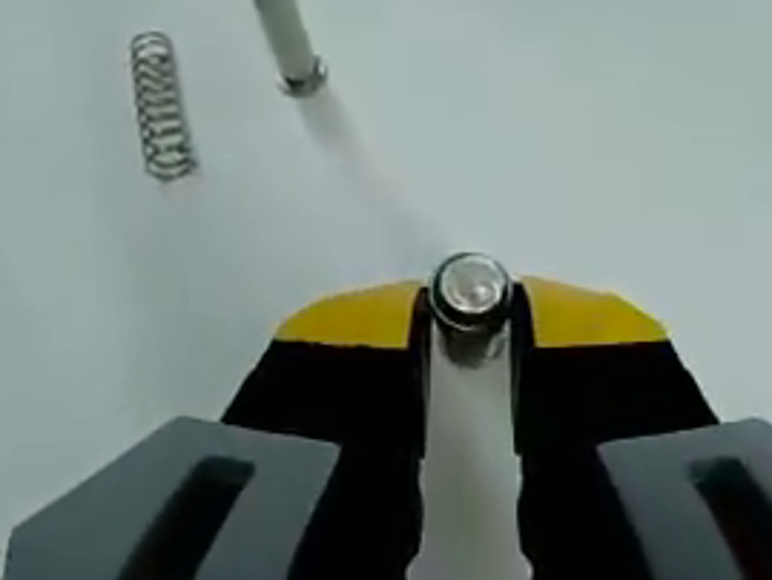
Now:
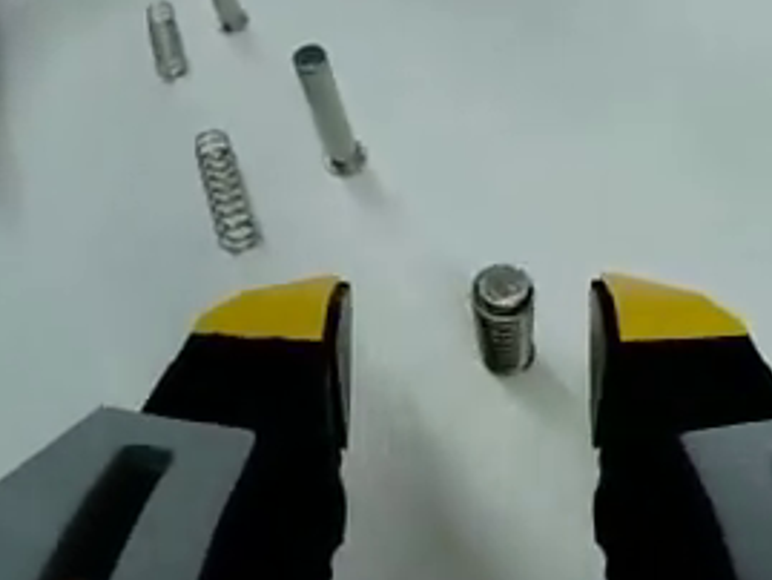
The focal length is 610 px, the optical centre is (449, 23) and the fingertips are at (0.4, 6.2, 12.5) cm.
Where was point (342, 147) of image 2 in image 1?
[298, 62]
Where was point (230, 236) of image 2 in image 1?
[160, 160]
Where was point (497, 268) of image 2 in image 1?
[465, 260]
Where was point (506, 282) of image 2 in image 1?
[475, 282]
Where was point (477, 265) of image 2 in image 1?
[441, 244]
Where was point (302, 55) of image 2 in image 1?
out of view
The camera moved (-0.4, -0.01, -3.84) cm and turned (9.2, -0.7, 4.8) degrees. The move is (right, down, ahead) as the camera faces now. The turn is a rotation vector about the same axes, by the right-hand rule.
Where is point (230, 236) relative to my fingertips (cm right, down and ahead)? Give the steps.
Match in image 1: (160, 160)
Lens distortion: too large to triangulate
Depth ~ 20.9 cm
Right of the camera ~ -8.2 cm
Down from the camera ~ 8.0 cm
Offset = (right, down, depth) - fingertips = (-8.2, 8.0, 20.9) - (0.4, 6.2, 12.5) = (-8.6, 1.8, 8.4) cm
Between the fingers? no
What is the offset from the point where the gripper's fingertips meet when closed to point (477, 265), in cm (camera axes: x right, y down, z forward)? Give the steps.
Match in image 1: (441, 244)
Lens distortion: too large to triangulate
Depth ~ 19.6 cm
Right of the camera ~ 1.0 cm
Down from the camera ~ 8.2 cm
Offset = (right, down, depth) - fingertips = (1.0, 8.2, 19.6) - (0.4, 6.2, 12.5) = (0.6, 2.0, 7.1) cm
Between the fingers? no
